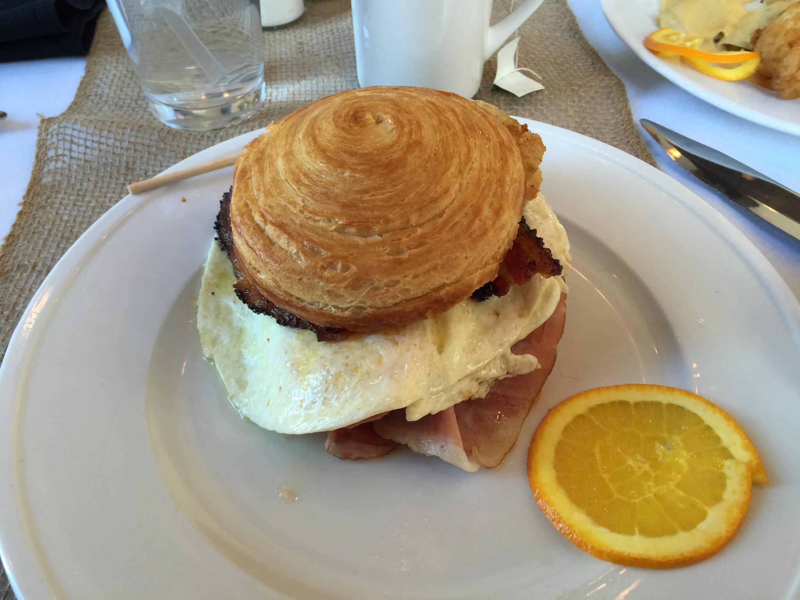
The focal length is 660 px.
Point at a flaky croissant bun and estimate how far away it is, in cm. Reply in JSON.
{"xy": [377, 205], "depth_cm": 19.3}
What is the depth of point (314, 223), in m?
0.196
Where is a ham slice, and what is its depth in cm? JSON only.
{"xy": [465, 419], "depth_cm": 23.0}
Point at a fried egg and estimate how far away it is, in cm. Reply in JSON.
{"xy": [373, 361], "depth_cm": 21.0}
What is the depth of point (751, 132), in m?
0.332
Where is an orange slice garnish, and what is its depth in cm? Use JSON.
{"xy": [643, 474], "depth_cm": 19.3}
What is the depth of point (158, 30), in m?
0.319
